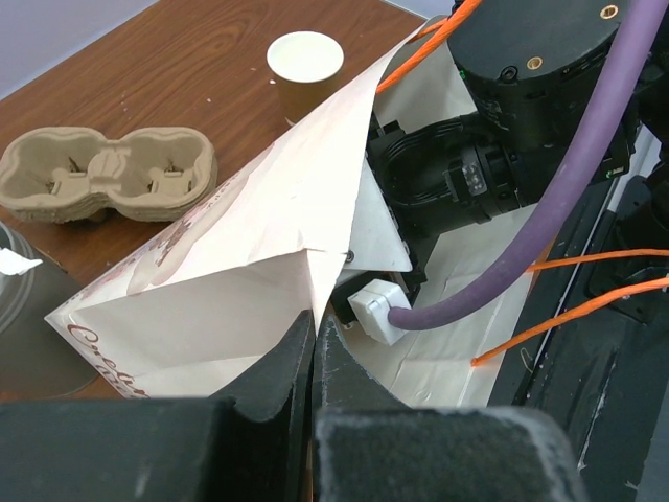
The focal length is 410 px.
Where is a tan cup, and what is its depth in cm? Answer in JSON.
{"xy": [305, 60], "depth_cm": 47.1}
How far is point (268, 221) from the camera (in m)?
0.158
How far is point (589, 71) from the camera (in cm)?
12.5
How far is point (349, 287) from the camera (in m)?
0.163
